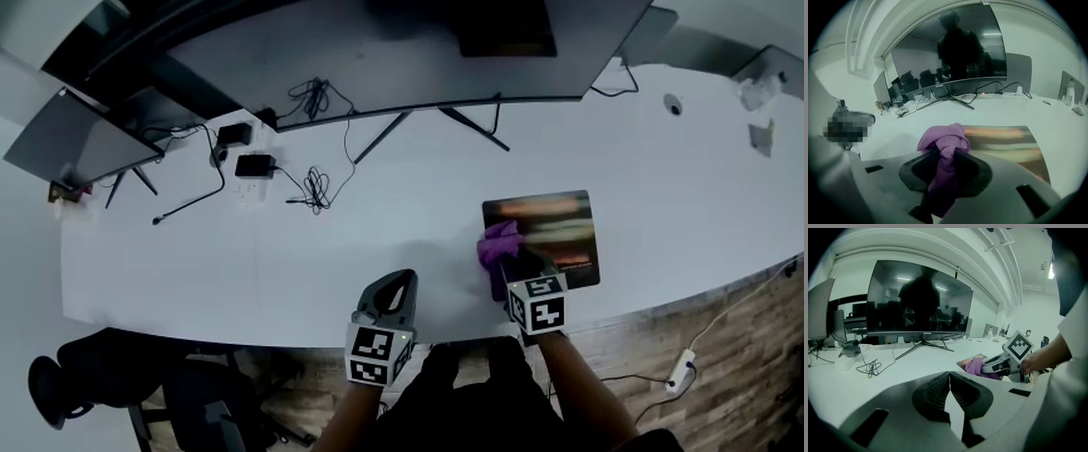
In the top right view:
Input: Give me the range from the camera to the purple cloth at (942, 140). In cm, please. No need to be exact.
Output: 10 centimetres
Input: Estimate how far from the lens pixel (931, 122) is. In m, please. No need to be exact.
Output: 0.25 metres
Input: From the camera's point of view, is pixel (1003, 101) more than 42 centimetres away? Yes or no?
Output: No
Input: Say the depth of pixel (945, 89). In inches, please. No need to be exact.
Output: 16 inches
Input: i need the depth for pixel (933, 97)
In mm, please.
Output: 525 millimetres
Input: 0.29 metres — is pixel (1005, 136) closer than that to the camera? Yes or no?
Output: Yes
